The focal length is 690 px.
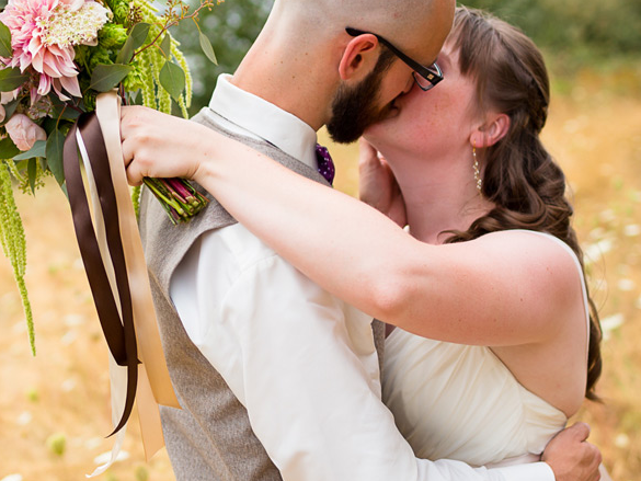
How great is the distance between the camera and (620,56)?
2834 centimetres

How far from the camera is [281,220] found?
1320 millimetres

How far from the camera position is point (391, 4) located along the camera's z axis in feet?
5.01

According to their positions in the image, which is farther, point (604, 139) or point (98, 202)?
point (604, 139)

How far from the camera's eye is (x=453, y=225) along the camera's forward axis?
7.13 feet

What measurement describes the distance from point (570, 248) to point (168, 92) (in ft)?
3.76

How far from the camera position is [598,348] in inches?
93.3

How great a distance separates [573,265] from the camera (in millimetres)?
1746

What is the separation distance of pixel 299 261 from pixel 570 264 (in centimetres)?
78

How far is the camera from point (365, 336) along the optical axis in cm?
152

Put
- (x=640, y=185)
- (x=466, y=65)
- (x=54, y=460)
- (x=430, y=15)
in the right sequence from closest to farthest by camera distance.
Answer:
(x=430, y=15)
(x=466, y=65)
(x=54, y=460)
(x=640, y=185)

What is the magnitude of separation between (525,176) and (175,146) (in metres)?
1.10

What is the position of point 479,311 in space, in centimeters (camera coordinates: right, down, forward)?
(33, 15, 149)

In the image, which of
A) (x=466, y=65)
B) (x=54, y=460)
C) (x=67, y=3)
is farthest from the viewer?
(x=54, y=460)

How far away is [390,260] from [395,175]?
984mm

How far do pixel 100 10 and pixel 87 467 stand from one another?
3026 mm

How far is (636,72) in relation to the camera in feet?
57.2

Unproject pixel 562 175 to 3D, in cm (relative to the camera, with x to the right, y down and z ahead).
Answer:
(73, -20, 213)

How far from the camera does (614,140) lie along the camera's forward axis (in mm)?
9976

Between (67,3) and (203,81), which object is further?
(203,81)

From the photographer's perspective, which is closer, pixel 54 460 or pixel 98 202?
pixel 98 202

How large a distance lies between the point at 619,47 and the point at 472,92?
34.0 meters

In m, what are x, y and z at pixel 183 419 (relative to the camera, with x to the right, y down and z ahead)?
(-0.33, 0.43, 1.68)
